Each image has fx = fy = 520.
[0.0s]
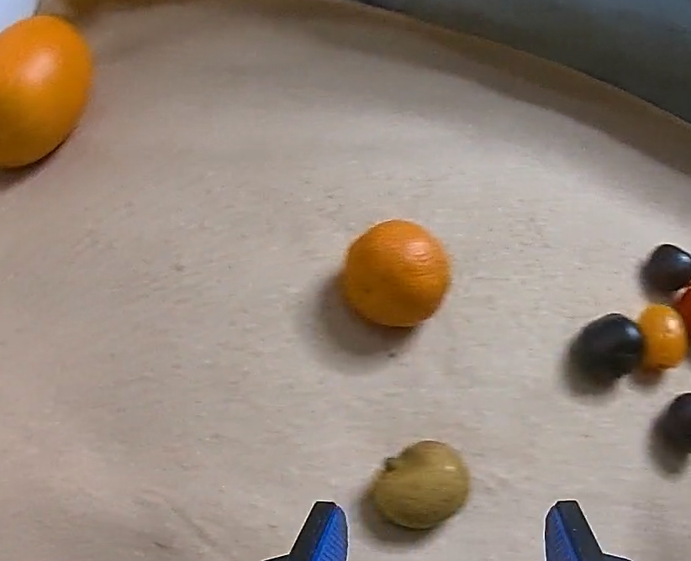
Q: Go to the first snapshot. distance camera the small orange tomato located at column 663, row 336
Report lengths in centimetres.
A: 17.6
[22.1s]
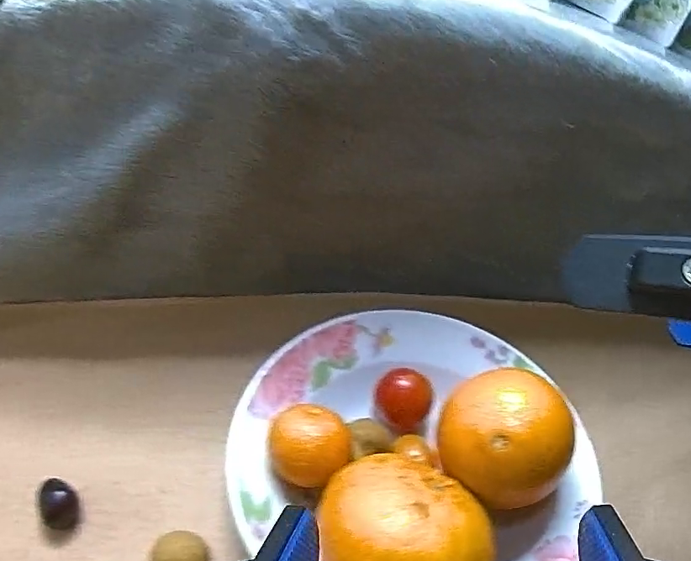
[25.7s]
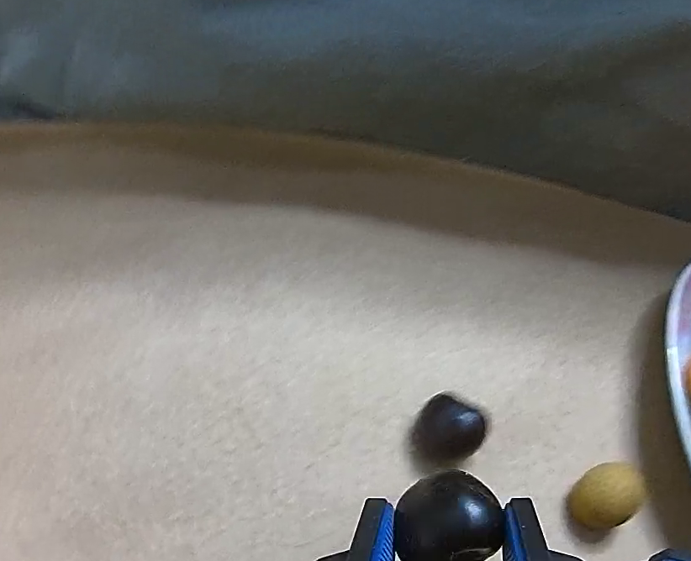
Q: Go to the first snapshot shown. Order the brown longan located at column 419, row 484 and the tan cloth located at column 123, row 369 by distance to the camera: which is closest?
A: brown longan
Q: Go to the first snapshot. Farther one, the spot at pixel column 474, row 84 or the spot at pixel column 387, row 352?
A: spot at pixel column 474, row 84
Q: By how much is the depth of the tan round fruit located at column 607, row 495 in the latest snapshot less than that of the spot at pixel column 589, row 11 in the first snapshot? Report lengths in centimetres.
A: 5.7
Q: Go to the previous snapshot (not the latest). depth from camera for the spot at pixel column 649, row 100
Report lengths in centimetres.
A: 22.3
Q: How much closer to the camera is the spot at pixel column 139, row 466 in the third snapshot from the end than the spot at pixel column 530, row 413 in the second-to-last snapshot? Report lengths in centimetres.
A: 4.5
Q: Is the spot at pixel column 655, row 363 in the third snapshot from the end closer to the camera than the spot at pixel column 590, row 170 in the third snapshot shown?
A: Yes
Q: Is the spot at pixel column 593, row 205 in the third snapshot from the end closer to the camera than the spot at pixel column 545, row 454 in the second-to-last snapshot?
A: No
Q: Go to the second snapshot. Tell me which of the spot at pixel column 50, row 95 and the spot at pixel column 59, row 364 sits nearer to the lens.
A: spot at pixel column 50, row 95
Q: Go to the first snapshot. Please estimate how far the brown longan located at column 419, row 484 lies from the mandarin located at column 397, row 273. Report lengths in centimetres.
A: 6.5
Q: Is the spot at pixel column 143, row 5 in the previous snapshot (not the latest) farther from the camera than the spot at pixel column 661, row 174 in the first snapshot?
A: No
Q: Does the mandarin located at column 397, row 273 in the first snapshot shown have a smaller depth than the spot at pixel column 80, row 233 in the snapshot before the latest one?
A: Yes
